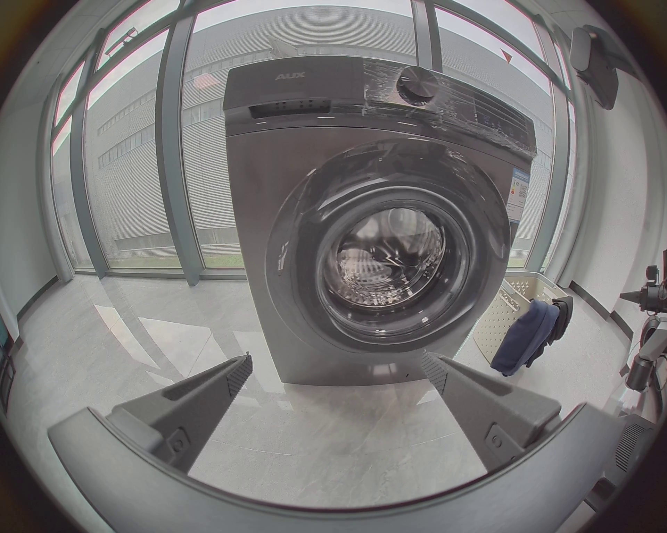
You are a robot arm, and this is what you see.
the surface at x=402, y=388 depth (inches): 21.9
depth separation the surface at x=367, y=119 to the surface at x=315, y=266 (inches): 4.6
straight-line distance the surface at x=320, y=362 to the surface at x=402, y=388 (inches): 13.4
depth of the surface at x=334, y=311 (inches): 15.7
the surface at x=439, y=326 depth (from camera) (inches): 14.8
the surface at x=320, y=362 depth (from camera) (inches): 19.0
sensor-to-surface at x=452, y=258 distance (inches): 13.3
